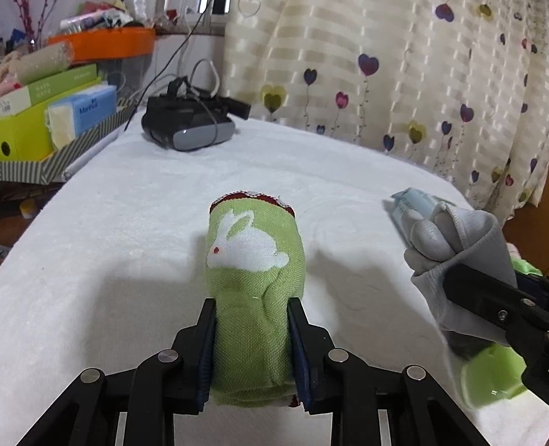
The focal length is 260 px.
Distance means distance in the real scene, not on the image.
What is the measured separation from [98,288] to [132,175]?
17.1 centimetres

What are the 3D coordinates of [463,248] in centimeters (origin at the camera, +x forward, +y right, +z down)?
(10.0, 9.0, 1.0)

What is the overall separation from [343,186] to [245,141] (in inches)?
7.12

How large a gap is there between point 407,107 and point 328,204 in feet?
1.86

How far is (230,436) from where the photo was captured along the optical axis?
0.11m

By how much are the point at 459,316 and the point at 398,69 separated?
0.69m

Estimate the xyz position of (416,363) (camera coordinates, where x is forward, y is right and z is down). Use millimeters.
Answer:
(175, 124, 115)

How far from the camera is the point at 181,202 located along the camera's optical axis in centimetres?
26.7

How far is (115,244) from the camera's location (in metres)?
0.20

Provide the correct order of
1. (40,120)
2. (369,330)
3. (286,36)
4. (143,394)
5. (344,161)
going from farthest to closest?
(286,36) → (344,161) → (40,120) → (369,330) → (143,394)

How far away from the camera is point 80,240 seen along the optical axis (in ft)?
0.63

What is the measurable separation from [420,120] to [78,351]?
3.005 feet

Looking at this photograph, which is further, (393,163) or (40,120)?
(393,163)

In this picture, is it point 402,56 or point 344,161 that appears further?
point 402,56

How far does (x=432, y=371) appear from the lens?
6.67 inches

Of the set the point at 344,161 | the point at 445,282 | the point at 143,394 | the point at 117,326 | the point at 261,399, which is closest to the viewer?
the point at 143,394

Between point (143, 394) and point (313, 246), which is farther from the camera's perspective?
point (313, 246)

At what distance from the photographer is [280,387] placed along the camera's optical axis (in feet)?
0.27

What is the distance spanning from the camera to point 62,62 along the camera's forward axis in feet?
1.02

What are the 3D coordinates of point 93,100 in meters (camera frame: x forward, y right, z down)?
(0.315, -0.285, -0.206)

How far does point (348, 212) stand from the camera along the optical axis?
0.32 m

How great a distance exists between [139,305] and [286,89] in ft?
1.97

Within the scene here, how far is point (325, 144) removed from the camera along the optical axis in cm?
50.0
